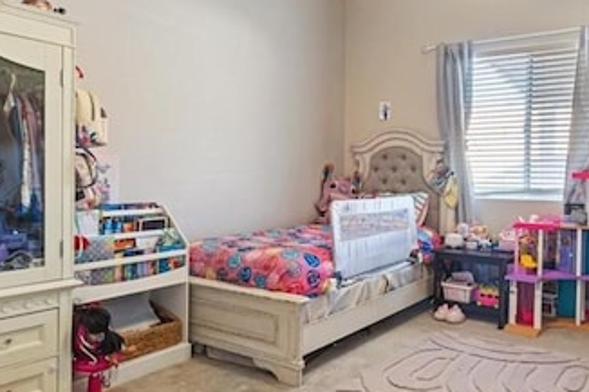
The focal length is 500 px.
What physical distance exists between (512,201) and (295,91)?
2197mm

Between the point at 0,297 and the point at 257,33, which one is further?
the point at 257,33

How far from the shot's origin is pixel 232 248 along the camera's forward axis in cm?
326

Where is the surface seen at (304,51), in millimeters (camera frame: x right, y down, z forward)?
(119, -1377, 4806)

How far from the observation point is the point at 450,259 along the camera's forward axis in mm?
4087

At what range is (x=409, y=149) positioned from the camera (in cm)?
473

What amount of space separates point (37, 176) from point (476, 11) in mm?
3687

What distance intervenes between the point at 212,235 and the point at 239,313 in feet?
3.53

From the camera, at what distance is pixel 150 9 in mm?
3523

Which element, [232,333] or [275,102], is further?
[275,102]

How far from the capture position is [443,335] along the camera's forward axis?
11.6ft

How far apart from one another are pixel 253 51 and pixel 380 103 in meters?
1.41

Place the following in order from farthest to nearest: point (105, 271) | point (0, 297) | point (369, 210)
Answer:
point (369, 210) → point (105, 271) → point (0, 297)

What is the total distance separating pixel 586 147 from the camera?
12.3 ft

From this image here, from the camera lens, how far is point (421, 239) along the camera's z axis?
4.06m

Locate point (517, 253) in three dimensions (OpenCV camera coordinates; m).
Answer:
(1.71, 0.44, 3.67)

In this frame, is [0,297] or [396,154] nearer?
[0,297]

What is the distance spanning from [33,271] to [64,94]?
32.7 inches

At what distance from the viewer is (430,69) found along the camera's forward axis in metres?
4.60

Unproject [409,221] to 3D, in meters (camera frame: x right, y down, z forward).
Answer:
(0.91, 0.20, 3.86)

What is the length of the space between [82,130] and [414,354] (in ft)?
7.66

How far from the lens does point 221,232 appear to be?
13.4 ft

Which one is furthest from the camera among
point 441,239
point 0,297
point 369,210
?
point 441,239
